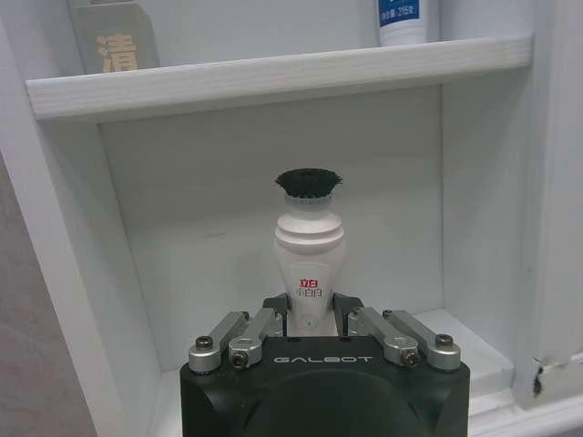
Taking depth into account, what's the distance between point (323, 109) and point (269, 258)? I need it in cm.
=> My estimate is 11.9 centimeters.
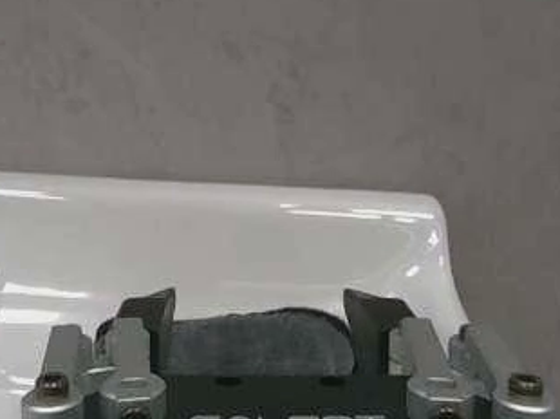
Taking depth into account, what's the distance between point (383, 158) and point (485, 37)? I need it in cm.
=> My estimate is 7.4 centimeters.
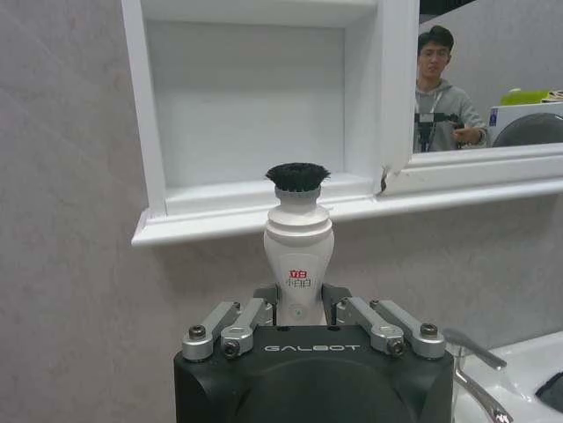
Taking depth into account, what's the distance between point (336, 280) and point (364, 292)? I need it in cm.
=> My estimate is 5.8 centimeters.
